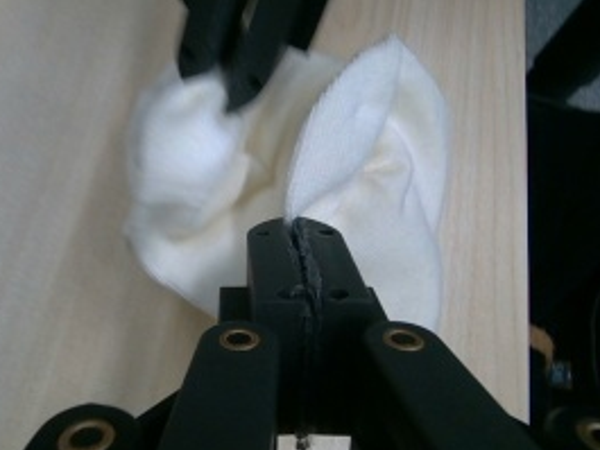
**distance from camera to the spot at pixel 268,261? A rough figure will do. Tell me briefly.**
The range from the camera to the spot at pixel 268,261 is 9 centimetres.

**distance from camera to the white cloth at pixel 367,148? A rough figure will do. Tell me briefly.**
The range from the camera to the white cloth at pixel 367,148 is 11 centimetres.

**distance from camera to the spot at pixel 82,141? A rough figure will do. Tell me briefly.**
The range from the camera to the spot at pixel 82,141 is 13 centimetres.

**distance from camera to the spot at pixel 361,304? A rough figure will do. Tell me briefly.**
The range from the camera to the spot at pixel 361,304 is 8 centimetres.

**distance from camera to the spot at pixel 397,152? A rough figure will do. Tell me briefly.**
The range from the camera to the spot at pixel 397,152 is 12 centimetres.

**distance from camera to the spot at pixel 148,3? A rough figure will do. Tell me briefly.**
The range from the camera to the spot at pixel 148,3 is 15 centimetres.

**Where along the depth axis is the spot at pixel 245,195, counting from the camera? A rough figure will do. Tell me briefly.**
From where the picture was taken, the spot at pixel 245,195 is about 11 centimetres away.

